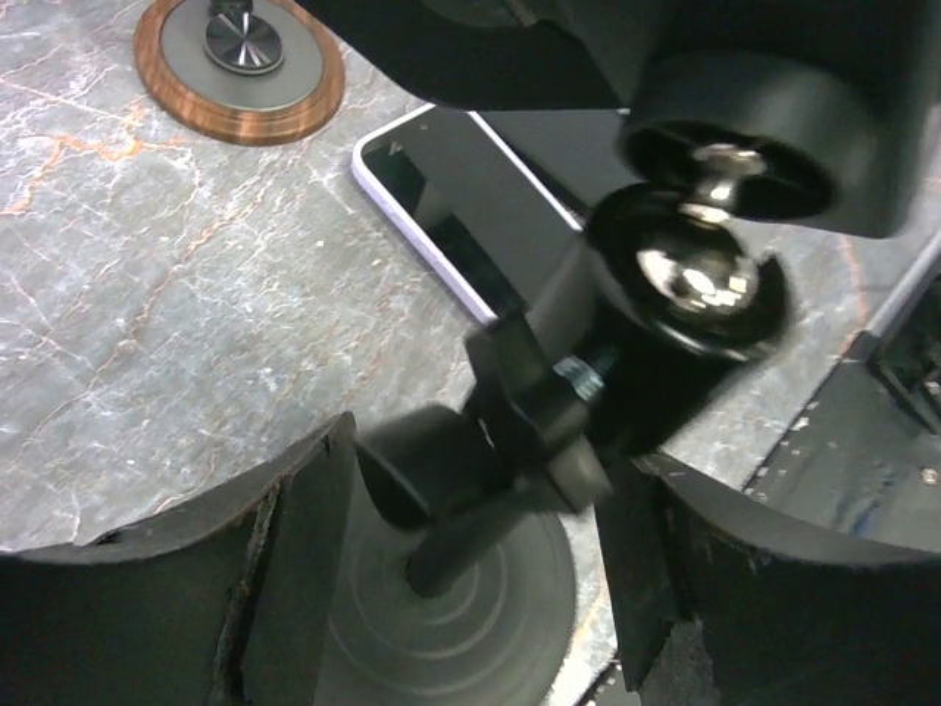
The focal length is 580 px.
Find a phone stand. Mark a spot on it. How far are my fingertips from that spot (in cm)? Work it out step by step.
Where the fingertips would meet: pixel (472, 427), depth: about 14.9 cm
Phone stand: pixel (246, 72), depth: about 26.2 cm
Ahead = object depth - fingertip depth = 26.2 - 14.9 = 11.3 cm
Right of the fingertips: about -10.5 cm
Down from the fingertips: about -14.8 cm
Straight-line distance = sqrt(ahead^2 + right^2 + down^2) = sqrt(11.3^2 + (-10.5)^2 + (-14.8)^2) = 21.4 cm
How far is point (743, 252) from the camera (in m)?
0.07
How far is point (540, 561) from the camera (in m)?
0.23
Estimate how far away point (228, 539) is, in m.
0.07
